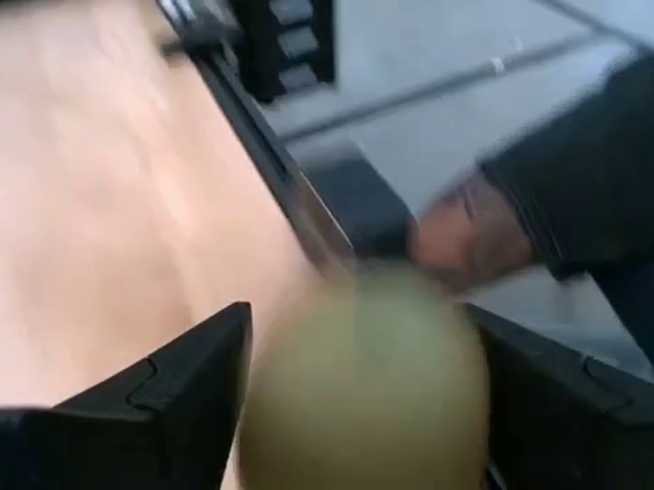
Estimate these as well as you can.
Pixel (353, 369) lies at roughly 8.0 centimeters from the camera.
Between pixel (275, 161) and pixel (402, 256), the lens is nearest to pixel (402, 256).
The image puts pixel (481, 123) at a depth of 150.5 centimeters.
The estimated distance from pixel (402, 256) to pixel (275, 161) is 12.1 centimeters.
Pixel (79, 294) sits 19.6 centimeters from the camera.
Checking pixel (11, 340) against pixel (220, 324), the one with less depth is pixel (220, 324).
